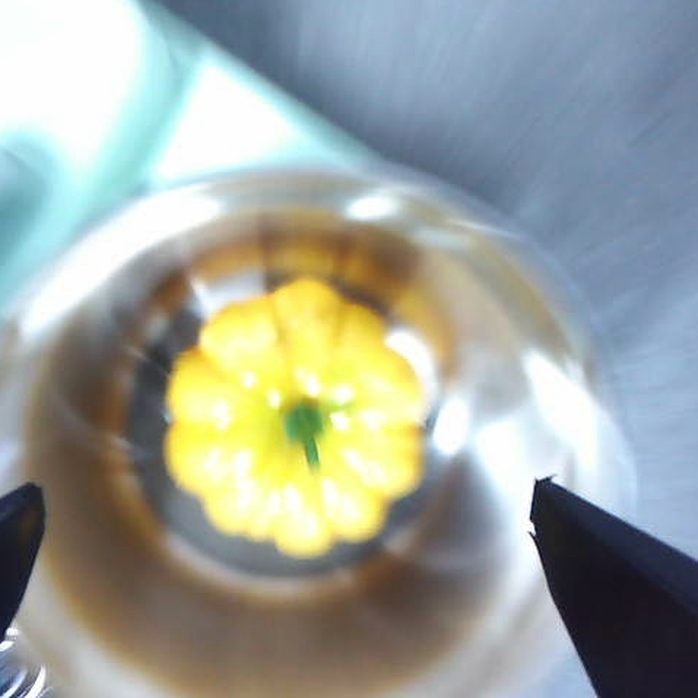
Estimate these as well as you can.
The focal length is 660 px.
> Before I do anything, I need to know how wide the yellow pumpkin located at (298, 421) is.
Approximately 0.079 m.
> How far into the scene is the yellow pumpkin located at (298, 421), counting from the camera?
Approximately 0.189 m.
